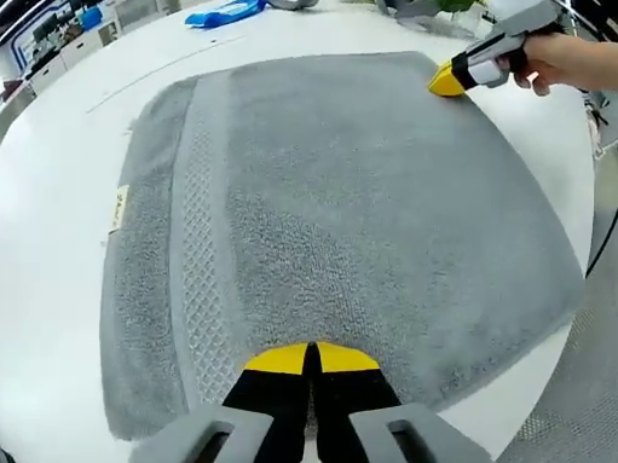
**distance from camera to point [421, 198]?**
15.1 cm

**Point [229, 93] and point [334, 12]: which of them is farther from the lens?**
point [334, 12]

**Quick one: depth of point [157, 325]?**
11.9 cm

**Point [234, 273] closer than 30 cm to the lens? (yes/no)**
yes

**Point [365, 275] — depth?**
13.0 cm

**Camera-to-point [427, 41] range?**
35.5 cm

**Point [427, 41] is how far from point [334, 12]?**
22.6 cm

